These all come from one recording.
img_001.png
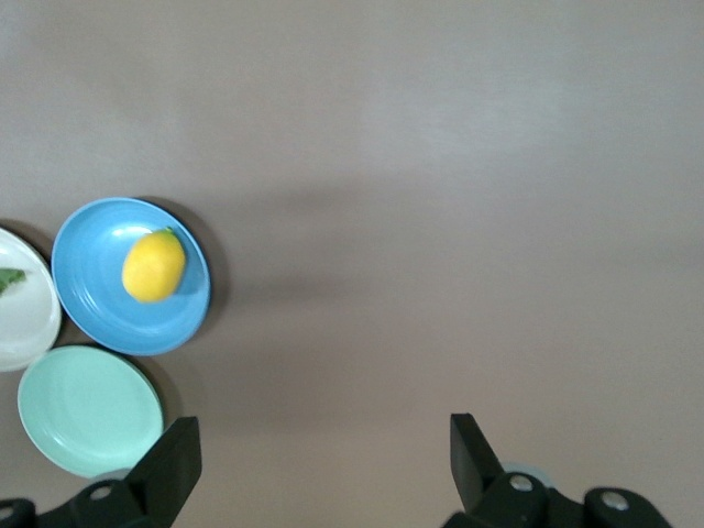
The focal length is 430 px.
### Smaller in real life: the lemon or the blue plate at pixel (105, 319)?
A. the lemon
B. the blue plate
A

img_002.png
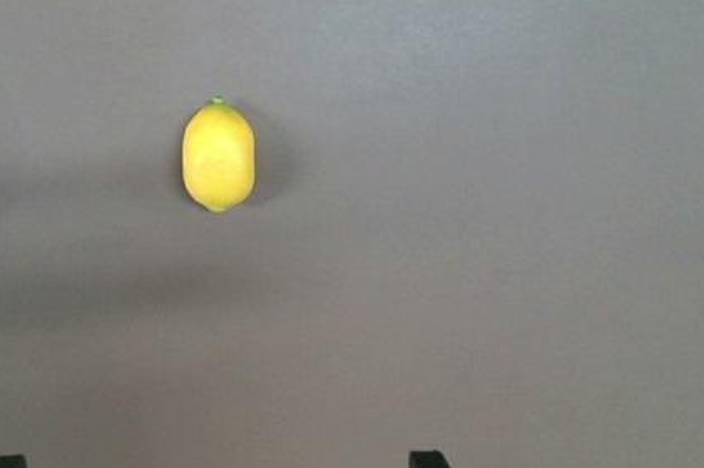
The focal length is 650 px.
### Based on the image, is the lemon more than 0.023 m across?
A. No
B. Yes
B

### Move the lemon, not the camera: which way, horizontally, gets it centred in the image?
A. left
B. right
B

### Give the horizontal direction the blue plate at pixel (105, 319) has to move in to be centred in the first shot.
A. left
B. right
B

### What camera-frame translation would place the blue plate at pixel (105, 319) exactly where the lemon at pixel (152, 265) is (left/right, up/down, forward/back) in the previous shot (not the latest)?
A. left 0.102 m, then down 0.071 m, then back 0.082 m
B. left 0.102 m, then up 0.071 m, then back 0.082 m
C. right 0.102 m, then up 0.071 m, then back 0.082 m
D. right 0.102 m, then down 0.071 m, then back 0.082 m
C

